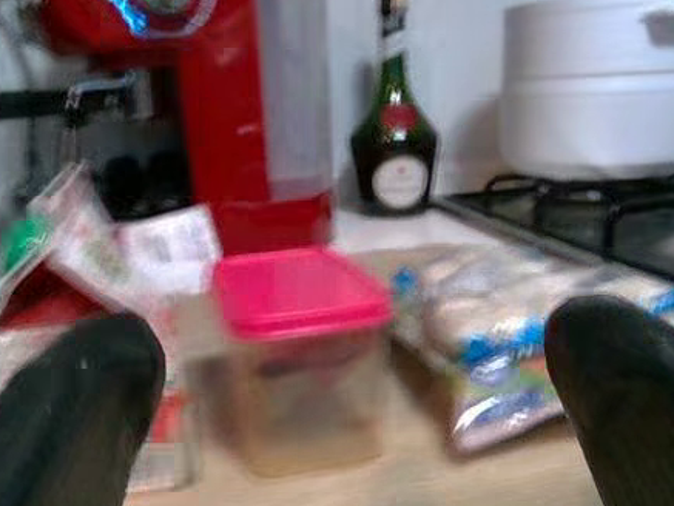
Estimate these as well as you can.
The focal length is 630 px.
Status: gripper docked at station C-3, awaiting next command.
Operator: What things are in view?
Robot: Bottle, lidded container, plastic packages, red machine, white pot, stove
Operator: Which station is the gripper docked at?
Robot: The gripper is docked at station C-3.
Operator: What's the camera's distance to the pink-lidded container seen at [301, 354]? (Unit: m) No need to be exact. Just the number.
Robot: 0.22
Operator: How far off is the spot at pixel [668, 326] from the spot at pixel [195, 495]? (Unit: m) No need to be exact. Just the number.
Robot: 0.19
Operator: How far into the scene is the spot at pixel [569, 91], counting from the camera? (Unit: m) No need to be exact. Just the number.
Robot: 0.59
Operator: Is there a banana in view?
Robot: No, there is no banana in view.
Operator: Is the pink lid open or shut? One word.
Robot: Shut
